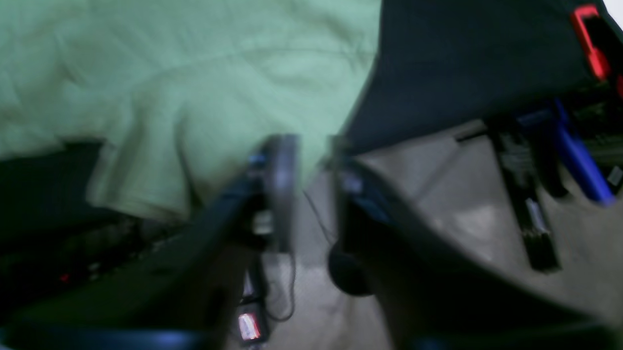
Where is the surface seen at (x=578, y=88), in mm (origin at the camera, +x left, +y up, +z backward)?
(-217, 70, -220)

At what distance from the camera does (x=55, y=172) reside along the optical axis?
216mm

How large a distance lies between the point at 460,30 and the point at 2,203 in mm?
396

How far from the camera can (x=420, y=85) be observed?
0.721ft

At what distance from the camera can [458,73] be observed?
220 millimetres

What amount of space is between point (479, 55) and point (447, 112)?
0.054 meters

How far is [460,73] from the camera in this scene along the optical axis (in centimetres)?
22.0

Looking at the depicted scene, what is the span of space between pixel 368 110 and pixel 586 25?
0.190 metres

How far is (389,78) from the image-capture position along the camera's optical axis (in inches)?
8.65

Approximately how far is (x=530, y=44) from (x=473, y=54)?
0.047 m

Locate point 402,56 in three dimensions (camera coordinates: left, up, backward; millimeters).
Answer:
(-73, 96, -220)

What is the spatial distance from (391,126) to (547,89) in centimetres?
13.0

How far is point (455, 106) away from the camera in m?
0.220

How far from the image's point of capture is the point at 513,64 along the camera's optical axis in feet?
0.722

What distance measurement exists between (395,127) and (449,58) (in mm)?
72

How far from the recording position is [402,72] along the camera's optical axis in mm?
220

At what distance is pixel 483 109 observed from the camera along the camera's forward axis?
22.0cm

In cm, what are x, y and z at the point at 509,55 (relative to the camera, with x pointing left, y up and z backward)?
(-16.0, 9.7, -22.0)
